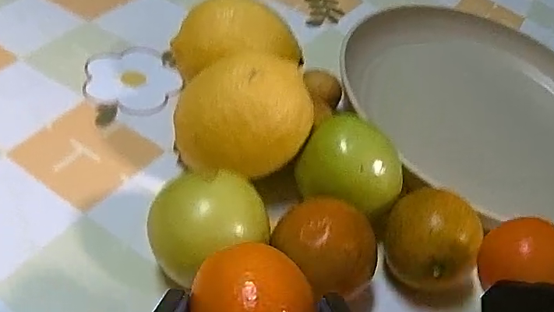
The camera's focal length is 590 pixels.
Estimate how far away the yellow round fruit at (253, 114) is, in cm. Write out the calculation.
True size ≈ 5.8 cm
Endpoints: (177, 104), (312, 123)
Size in pixels = sqrt((312 - 177)^2 + (123 - 104)^2) = 136 px
Distance = focal length * true size / size in pixels = 590 * 5.8 / 136 = 25.2 cm
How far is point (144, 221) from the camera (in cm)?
25.0
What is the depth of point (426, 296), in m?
0.244
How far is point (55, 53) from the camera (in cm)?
32.0
